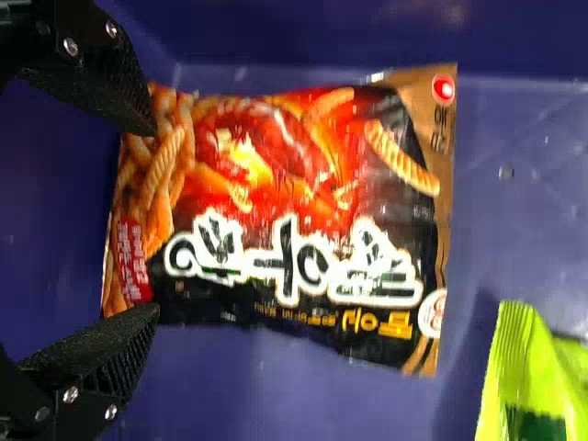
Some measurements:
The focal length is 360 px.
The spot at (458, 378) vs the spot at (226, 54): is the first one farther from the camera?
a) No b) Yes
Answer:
a
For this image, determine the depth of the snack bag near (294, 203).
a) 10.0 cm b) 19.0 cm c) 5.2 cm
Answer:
b
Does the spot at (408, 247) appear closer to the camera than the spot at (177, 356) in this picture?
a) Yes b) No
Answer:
a
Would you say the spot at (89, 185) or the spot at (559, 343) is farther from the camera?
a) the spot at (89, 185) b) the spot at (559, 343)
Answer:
a
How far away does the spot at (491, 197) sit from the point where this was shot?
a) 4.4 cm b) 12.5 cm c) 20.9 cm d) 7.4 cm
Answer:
c
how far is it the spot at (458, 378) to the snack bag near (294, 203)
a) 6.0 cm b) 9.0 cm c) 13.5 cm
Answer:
c
